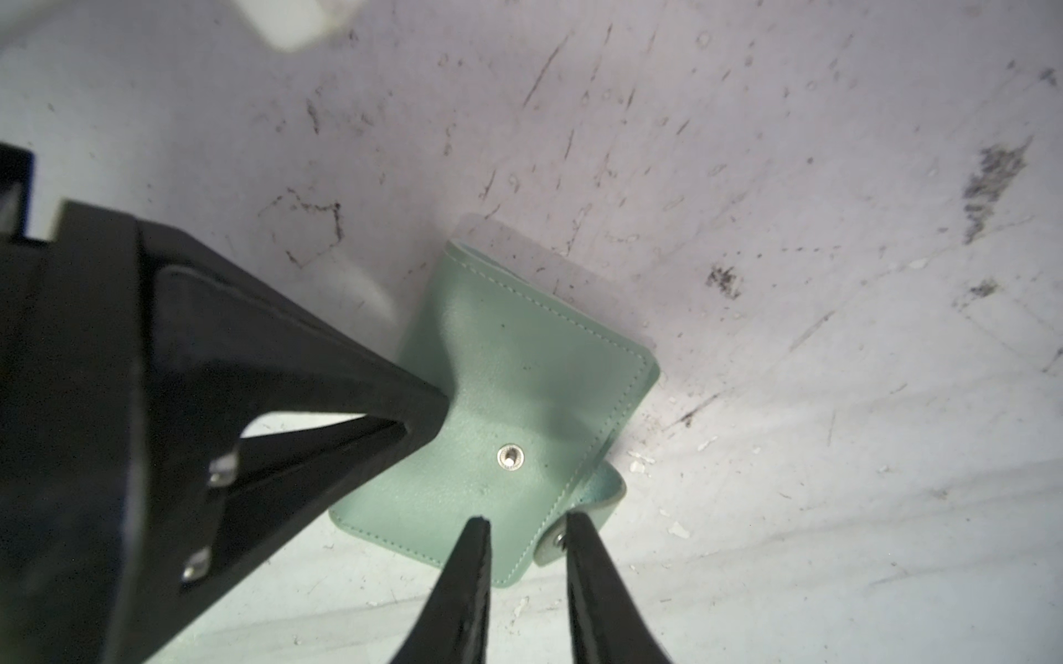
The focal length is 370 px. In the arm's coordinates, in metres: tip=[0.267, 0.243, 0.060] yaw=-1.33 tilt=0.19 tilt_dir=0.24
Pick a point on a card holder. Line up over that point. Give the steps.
Card holder: pixel (519, 369)
Where the gripper would land: (527, 451)
Error right in the picture ≈ -0.002 m
Error up in the picture ≈ 0.028 m
Picture right, in the arm's axes = (cos(yaw), sin(yaw)) = (cos(-1.33), sin(-1.33)) = (0.238, -0.971)
Picture up, in the arm's axes = (-sin(yaw), cos(yaw)) = (0.971, 0.238)
Move = error right × picture right + error up × picture up = -0.002 × (0.238, -0.971) + 0.028 × (0.971, 0.238) = (0.027, 0.009) m
Goal = tip + move = (0.267, 0.243) + (0.027, 0.009) = (0.294, 0.252) m
Length of the move = √(0.027² + 0.009²) = 0.028 m
Lined up before moving (within 0.02 m)? 0.028 ≥ 0.02, so no
